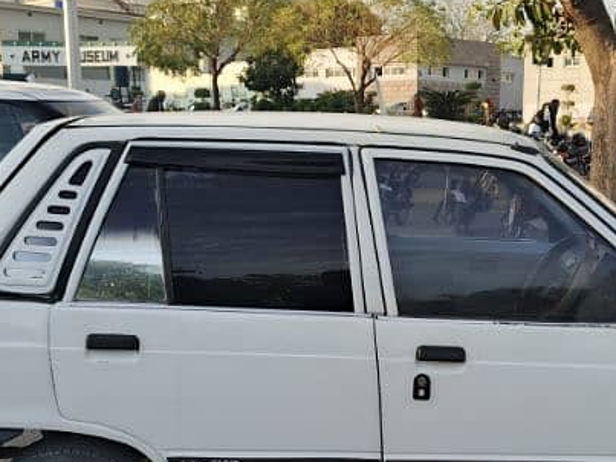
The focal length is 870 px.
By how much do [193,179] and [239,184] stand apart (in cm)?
16

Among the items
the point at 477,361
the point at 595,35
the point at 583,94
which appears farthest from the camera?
the point at 583,94

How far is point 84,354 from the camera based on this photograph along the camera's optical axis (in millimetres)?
3036

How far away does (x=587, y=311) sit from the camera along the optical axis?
9.78ft

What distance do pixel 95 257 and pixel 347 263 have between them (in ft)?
2.87

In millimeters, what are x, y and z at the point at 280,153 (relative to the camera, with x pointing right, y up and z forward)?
(-93, 269, 3140)

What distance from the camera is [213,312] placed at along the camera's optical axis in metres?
3.04

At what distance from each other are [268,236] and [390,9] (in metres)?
39.3

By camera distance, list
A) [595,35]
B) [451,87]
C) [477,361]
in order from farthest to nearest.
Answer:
[451,87]
[595,35]
[477,361]

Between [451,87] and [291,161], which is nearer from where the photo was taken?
[291,161]

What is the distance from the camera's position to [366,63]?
42075 millimetres

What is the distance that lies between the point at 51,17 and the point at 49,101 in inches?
2859

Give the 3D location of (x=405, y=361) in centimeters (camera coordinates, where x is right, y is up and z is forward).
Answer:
(33, -45, 294)

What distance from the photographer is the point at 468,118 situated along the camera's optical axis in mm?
33987

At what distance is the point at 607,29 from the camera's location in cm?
756

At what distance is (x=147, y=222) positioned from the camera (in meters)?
3.15

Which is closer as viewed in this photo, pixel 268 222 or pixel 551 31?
pixel 268 222

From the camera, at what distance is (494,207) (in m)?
3.20

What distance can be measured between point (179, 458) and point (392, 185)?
3.99 ft

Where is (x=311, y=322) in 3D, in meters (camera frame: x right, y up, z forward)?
(0.01, -0.31, 2.99)

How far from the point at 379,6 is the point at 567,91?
1398cm

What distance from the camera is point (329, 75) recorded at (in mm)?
58771

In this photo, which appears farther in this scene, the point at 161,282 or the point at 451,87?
the point at 451,87
